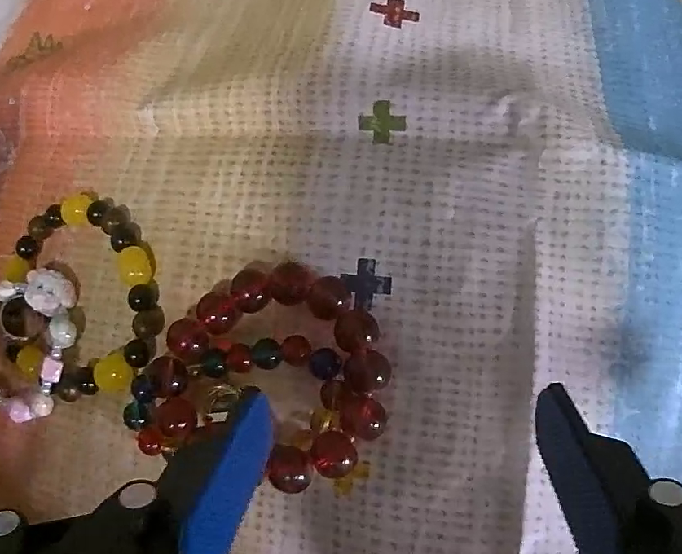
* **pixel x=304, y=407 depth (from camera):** 14.9 cm
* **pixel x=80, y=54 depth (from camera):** 20.1 cm
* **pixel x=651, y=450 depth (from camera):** 13.0 cm
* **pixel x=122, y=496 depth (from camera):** 7.7 cm
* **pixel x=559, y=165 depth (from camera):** 15.3 cm
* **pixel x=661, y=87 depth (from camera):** 16.4 cm
